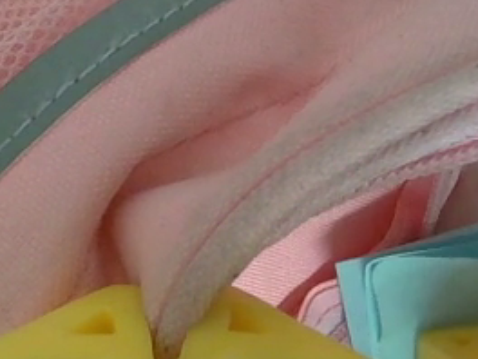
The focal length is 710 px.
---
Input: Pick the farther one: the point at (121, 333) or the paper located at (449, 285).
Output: The paper located at (449, 285).
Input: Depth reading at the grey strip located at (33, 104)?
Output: 11.2cm.
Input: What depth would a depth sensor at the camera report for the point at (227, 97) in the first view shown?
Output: 11.8cm.
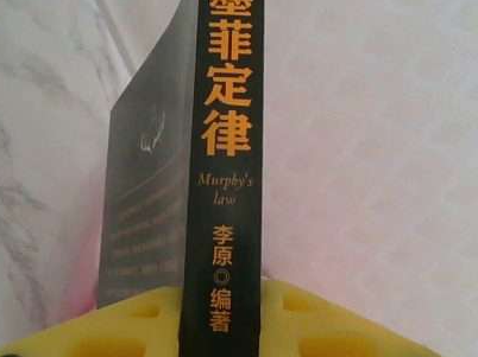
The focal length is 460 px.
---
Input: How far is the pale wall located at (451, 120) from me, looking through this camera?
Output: 40.8cm.
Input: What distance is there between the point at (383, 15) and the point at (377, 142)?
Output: 11.6cm.
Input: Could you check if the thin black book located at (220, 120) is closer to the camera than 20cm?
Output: Yes.
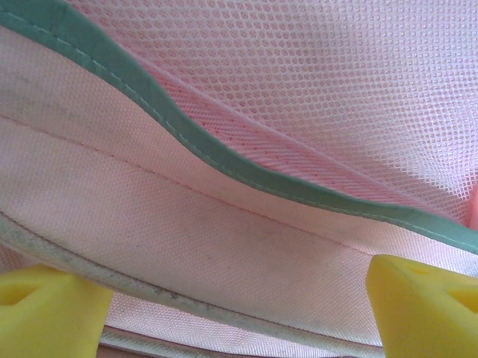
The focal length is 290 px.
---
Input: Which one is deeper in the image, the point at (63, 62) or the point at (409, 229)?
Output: The point at (409, 229).
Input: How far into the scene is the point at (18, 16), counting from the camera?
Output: 7.8cm.
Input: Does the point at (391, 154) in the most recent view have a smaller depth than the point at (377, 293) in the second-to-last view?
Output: Yes.
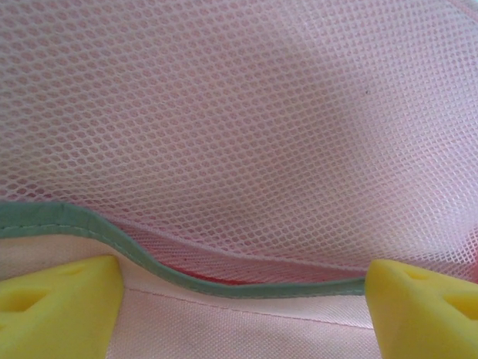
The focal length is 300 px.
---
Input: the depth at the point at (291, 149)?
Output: 9.1cm.
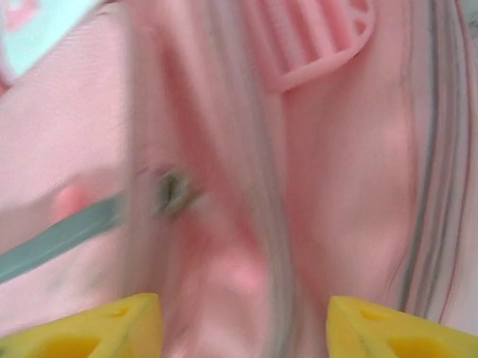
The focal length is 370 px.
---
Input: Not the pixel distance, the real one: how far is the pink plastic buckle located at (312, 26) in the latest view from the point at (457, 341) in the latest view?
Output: 10.1cm.
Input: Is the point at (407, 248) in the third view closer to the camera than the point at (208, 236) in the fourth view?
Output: No.
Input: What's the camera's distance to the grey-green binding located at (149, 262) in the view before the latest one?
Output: 9.0cm.
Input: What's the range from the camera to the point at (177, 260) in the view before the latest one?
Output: 9.5cm.
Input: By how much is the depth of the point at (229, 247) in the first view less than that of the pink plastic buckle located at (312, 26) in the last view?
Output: 4.2cm.
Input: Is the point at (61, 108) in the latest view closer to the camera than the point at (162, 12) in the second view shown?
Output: Yes.
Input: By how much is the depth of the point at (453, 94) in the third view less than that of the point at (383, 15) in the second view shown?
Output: 28.1cm.
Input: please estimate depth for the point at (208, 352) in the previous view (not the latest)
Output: 10.1cm.
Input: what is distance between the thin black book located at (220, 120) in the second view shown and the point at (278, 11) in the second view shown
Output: 35.6cm.
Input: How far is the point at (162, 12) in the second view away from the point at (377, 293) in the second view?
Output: 37.3cm.
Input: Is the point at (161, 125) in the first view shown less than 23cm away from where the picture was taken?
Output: Yes.
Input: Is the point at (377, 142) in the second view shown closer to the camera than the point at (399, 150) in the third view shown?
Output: No.
